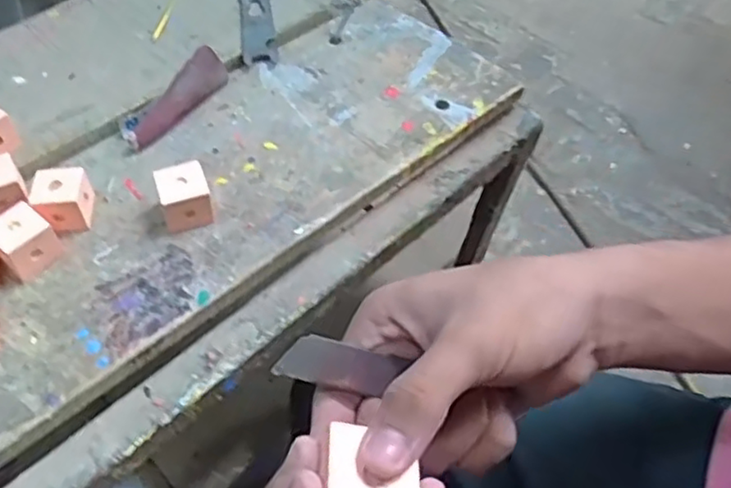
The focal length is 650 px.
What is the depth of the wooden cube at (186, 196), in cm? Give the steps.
Edge pixels: (176, 165), (193, 229)
Actual size ≈ 4.4 cm
Apparent size = √((193 - 176)² + (229 - 165)²) = 66 px
Depth = focal length · actual size / apparent size = 650 · 4.4 / 66 = 43.3 cm
